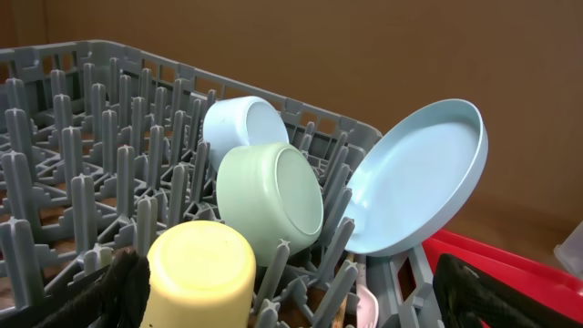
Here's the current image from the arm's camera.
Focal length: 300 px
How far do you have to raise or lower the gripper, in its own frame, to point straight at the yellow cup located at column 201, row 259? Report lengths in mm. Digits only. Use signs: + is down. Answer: 39
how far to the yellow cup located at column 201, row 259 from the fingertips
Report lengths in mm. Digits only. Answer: 75
